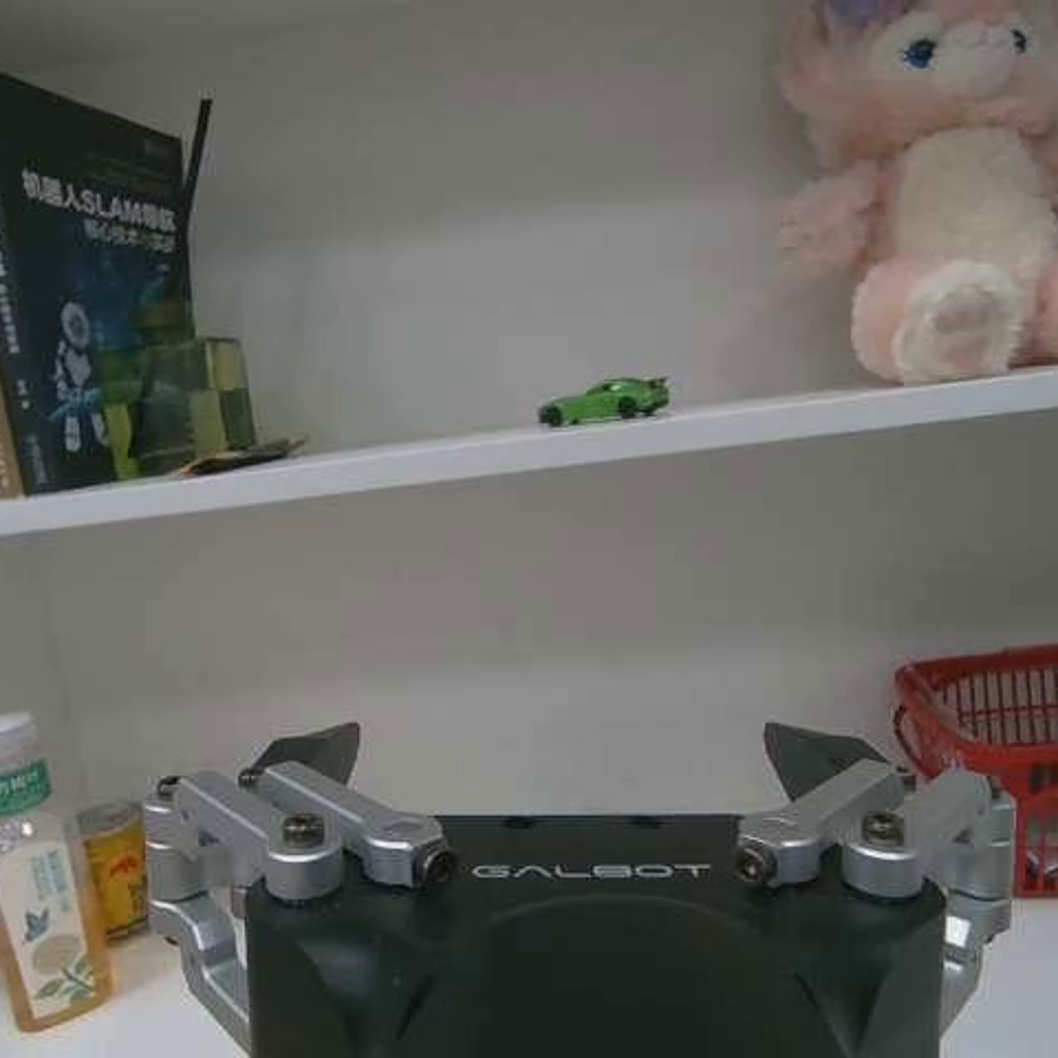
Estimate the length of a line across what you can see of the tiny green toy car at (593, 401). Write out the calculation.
Actual size ≈ 7.9 cm
Edge pixels: (541, 409), (668, 392)
Apparent size = sqrt((668 - 541)^2 + (409 - 392)^2) = 128 px
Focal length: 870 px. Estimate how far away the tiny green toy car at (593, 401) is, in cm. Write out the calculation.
Depth = focal length * actual size / apparent size = 870 * 7.9 / 128 = 53.7 cm
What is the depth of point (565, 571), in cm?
71.9
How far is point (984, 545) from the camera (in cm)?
68.6
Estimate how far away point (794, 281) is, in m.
0.663
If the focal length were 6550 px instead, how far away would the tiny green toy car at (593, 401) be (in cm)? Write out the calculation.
Depth = focal length * actual size / apparent size = 6550 * 7.9 / 128 = 404.3 cm
